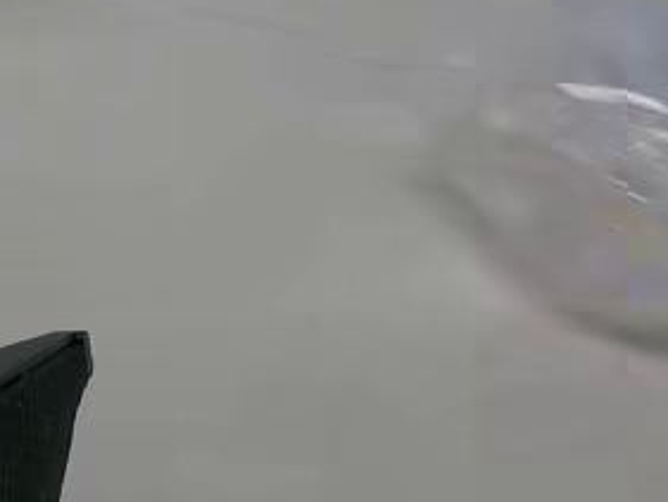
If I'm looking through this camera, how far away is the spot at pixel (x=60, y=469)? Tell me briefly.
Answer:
92 mm.
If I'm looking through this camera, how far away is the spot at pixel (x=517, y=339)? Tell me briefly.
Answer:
230 mm.
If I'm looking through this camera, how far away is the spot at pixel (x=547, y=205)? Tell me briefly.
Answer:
213 mm.
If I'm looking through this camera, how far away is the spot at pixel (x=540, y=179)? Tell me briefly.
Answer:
214 mm.
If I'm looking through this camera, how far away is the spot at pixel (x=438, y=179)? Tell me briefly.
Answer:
287 mm.
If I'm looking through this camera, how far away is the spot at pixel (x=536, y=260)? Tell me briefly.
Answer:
220 mm.
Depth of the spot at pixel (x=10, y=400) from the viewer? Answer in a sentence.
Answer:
That's 78 mm.
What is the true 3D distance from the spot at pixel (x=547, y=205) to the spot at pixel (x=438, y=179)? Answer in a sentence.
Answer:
It comes to 77 mm.
